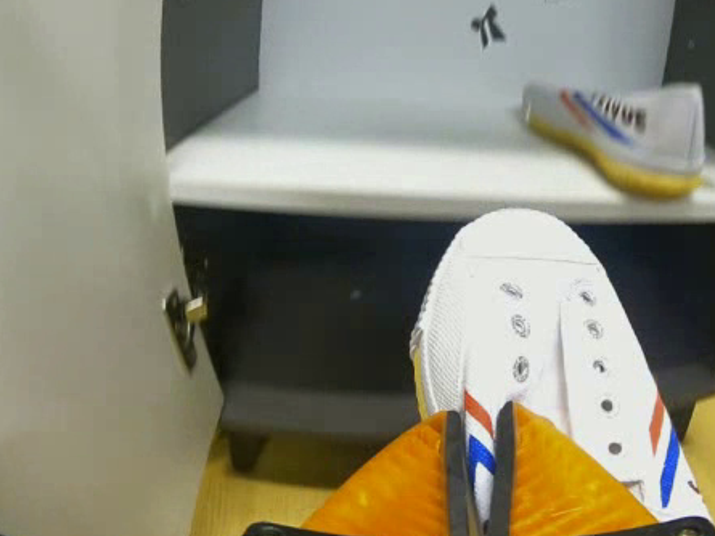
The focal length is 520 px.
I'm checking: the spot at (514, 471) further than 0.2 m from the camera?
no

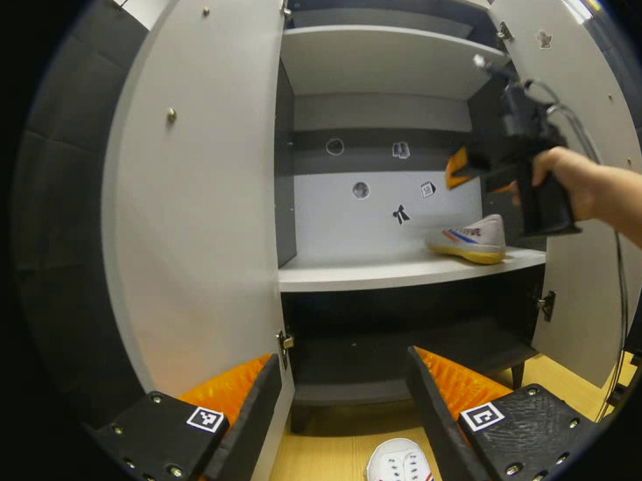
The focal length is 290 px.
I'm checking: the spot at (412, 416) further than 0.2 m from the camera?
yes

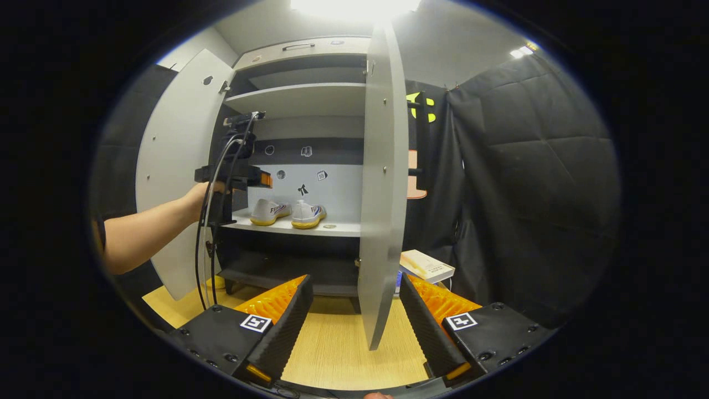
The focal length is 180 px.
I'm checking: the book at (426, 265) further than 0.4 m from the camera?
yes

